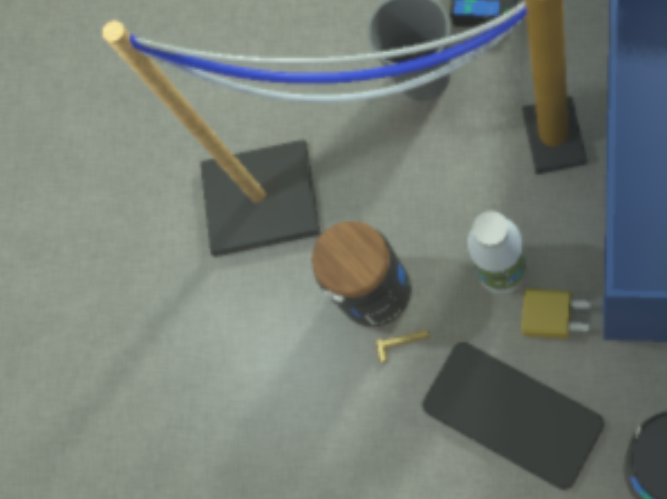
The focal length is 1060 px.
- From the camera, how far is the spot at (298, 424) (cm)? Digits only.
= 102.2
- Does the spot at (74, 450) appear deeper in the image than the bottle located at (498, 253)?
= yes
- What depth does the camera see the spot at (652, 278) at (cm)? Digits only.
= 98.0
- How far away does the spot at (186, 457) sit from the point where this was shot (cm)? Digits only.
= 103.8
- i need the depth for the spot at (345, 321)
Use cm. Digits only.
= 104.1
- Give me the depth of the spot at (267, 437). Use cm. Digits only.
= 102.5
